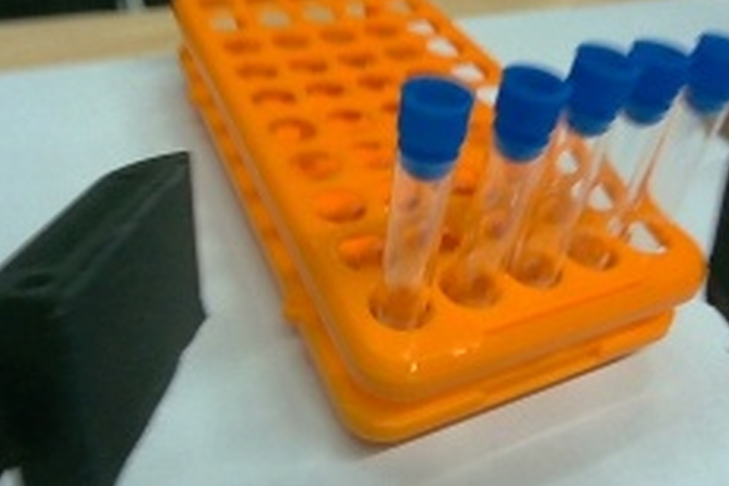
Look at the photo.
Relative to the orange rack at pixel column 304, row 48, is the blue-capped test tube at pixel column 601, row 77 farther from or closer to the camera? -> Closer
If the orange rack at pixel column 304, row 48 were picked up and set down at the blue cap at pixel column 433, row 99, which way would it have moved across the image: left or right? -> Right
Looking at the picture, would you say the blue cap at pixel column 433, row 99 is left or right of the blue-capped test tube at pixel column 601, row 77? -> Left
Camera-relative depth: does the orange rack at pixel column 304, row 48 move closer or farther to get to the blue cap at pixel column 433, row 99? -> Closer
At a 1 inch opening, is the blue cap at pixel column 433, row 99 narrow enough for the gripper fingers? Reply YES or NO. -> YES
